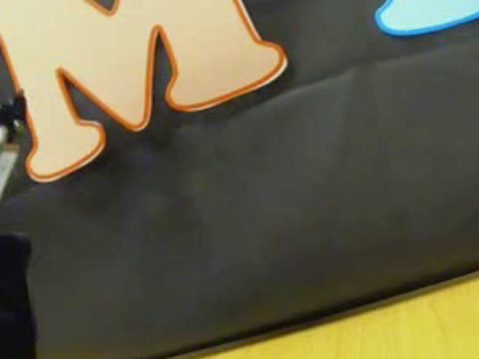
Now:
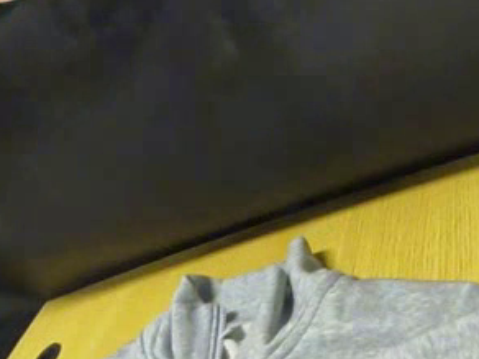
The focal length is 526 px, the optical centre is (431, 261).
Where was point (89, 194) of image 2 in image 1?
[74, 318]
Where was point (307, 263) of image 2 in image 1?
out of view
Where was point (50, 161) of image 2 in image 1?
[51, 291]
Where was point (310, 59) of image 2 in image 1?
[226, 251]
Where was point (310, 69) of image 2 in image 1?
[225, 257]
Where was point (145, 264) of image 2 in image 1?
out of view
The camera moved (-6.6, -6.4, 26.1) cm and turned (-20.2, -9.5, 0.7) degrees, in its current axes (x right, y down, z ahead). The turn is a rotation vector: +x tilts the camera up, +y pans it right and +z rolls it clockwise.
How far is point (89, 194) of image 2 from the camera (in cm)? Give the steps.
Match in image 1: (74, 318)
Lens distortion: too large to triangulate
Depth by eye ≈ 43.0 cm
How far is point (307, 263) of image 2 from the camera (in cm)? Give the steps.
Match in image 1: out of view, so can't triangulate
Depth by eye ≈ 38.5 cm
